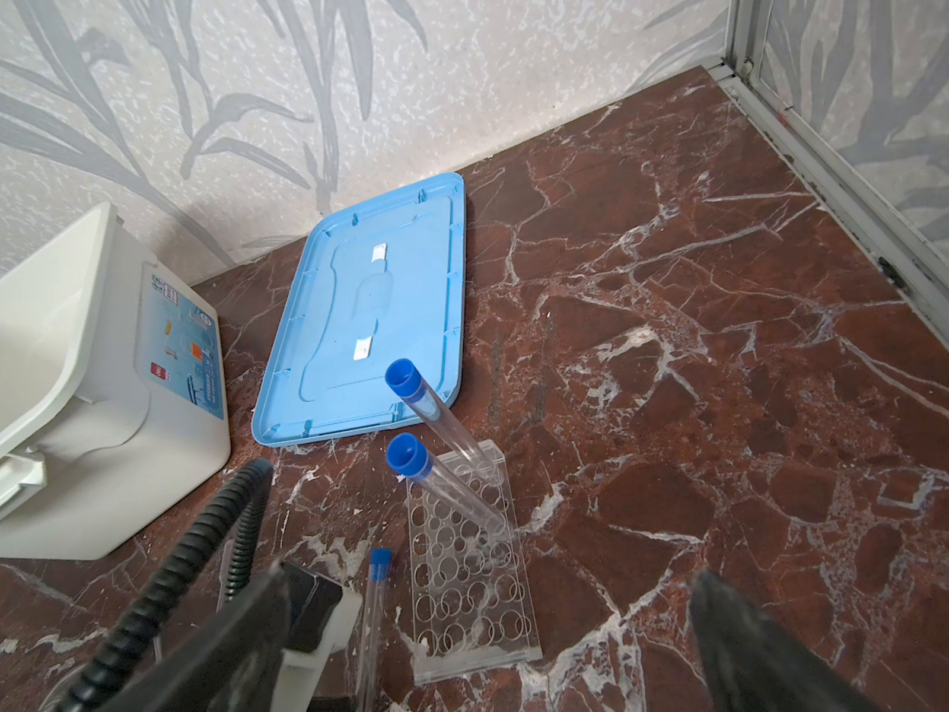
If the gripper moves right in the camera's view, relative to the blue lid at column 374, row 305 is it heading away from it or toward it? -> away from it
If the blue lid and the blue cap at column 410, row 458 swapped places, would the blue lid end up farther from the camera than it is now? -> no
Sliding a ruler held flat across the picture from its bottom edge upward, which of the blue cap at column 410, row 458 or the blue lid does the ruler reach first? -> the blue cap
